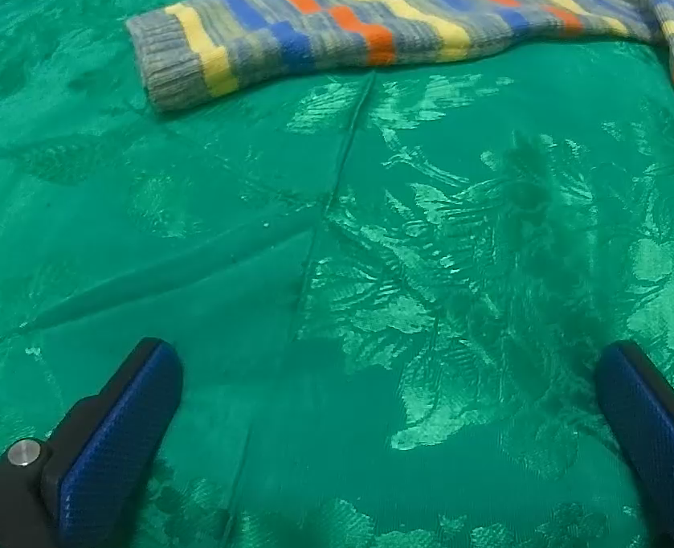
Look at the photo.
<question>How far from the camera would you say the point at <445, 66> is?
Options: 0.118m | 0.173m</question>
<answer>0.173m</answer>
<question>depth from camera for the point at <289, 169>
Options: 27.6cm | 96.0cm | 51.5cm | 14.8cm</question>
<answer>14.8cm</answer>
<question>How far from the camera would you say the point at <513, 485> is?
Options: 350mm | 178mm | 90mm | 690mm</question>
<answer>90mm</answer>
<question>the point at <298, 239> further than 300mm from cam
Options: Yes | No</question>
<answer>No</answer>
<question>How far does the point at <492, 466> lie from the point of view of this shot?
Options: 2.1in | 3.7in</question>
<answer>3.7in</answer>
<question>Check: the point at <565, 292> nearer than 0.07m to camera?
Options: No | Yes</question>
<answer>No</answer>
